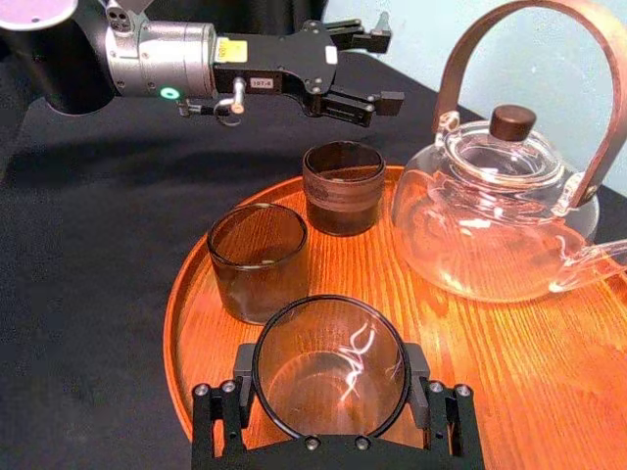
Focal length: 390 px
distance the spot at pixel (242, 175) to the spot at pixel (83, 191) (cm) ... 17.1
distance the spot at pixel (199, 142) to the spot at pixel (113, 247) (cm) ... 20.5
distance the spot at pixel (93, 252) to the spot at pixel (48, 411) (cm) ... 14.8
the spot at pixel (83, 191) depth beyond the spot at pixel (93, 252) (cm) ... 7.4
